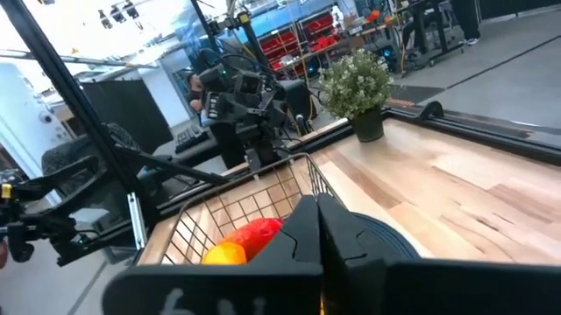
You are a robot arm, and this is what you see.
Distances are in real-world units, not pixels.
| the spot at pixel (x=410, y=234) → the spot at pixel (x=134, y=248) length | 69.2 centimetres |
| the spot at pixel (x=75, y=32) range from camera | 382.1 centimetres |
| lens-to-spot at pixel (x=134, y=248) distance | 74.9 centimetres |
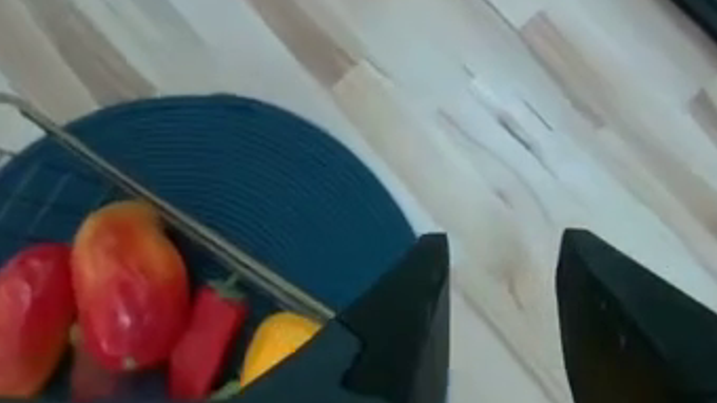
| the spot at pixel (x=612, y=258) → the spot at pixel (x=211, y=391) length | 39.9 centimetres |
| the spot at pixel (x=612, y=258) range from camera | 9.1 centimetres |
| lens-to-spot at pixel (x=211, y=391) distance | 45.4 centimetres |
